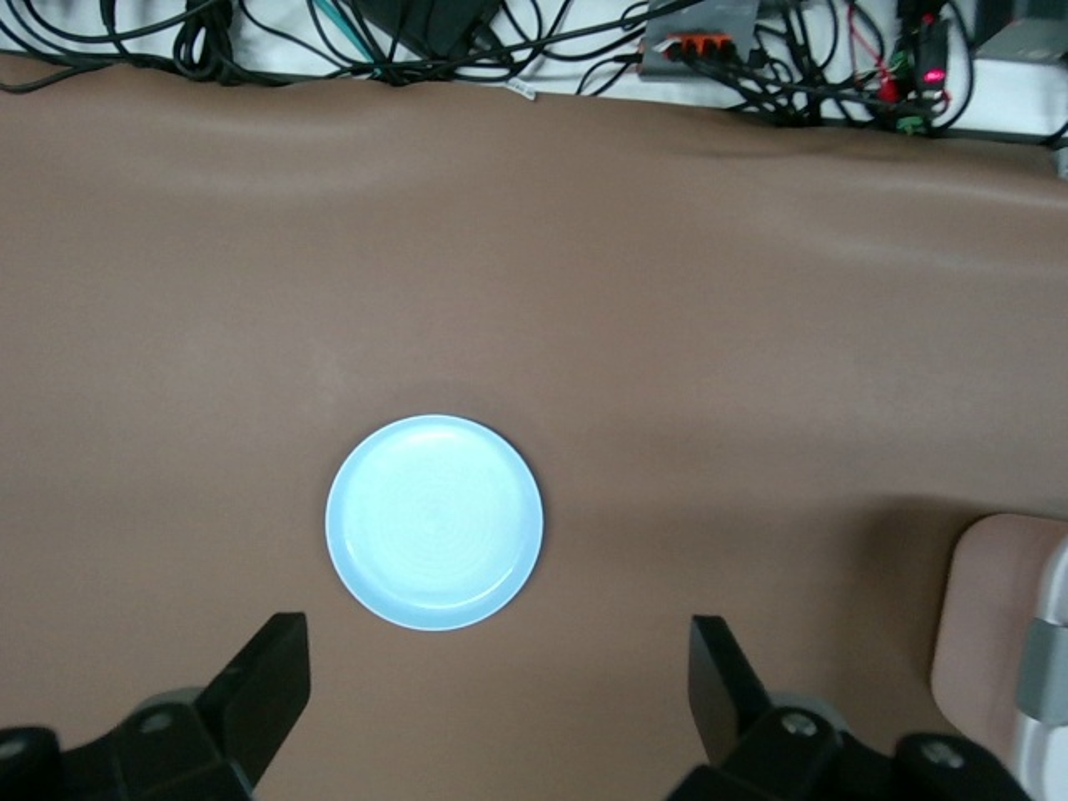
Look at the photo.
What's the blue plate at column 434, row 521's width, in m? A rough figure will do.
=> Somewhere near 0.19 m.
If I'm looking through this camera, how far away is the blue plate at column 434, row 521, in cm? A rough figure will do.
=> Around 57 cm.
